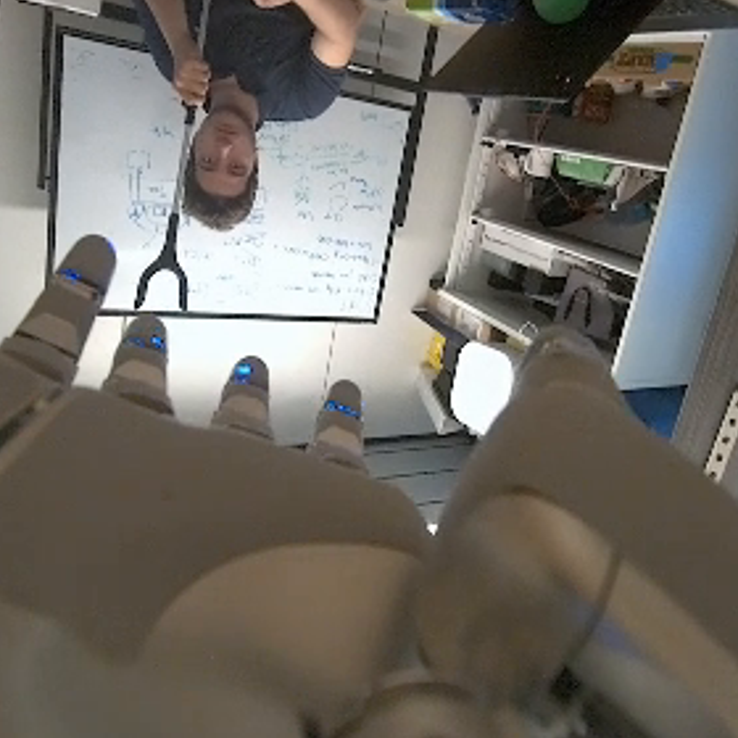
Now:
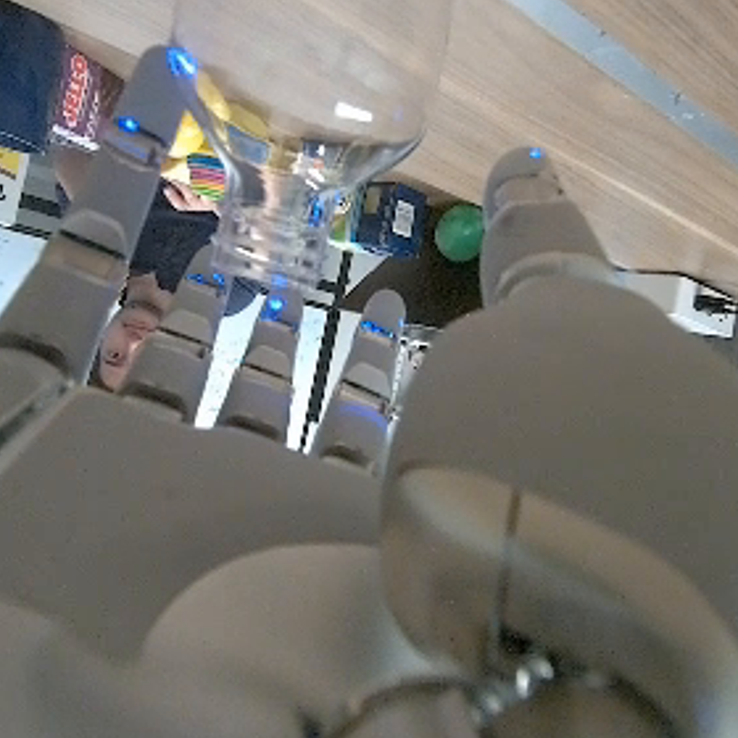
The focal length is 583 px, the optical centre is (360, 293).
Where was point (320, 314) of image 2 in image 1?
[401, 115]
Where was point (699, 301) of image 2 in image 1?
out of view
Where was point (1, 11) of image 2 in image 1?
out of view
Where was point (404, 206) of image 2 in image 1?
out of view
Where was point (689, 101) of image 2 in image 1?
out of view
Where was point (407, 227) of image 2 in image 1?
out of view
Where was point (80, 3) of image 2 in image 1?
out of view
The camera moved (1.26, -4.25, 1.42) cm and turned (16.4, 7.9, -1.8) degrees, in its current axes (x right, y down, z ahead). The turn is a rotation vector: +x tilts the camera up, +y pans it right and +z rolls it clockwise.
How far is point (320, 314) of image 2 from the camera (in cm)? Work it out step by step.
In image 1: (401, 115)
Lens distortion: small, but non-square pixels can throw off triangulation
Depth by eye ~ 215.8 cm
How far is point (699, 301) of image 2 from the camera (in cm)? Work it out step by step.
In image 1: out of view, so can't triangulate
Depth by eye ~ 70.4 cm
